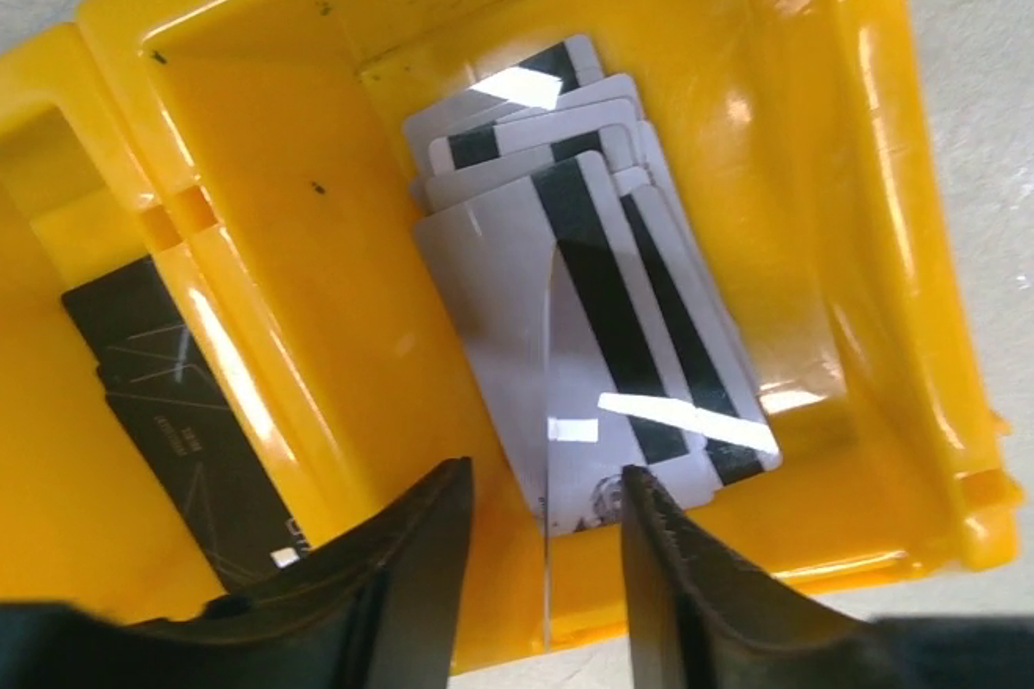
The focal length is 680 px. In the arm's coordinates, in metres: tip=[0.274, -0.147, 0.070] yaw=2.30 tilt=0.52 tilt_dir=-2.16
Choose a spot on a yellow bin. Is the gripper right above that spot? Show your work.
Yellow bin: pixel (179, 134)
Going straight down, the gripper lands at: (572, 403)
Gap right in the picture ≈ -0.057 m
Gap up in the picture ≈ 0.071 m
Picture right, in the arm's axes = (cos(yaw), sin(yaw)) = (cos(2.30), sin(2.30)) = (-0.666, 0.746)
Picture up, in the arm's axes = (-sin(yaw), cos(yaw)) = (-0.746, -0.666)
Move = gap right × picture right + gap up × picture up = -0.057 × (-0.666, 0.746) + 0.071 × (-0.746, -0.666) = (-0.015, -0.090) m
New position = tip + move = (0.274, -0.147) + (-0.015, -0.090) = (0.259, -0.237) m
Distance to move = √((-0.015)² + (-0.090)²) = 0.091 m
Lined up (within 0.02 m)? 0.091 ≥ 0.02, so no
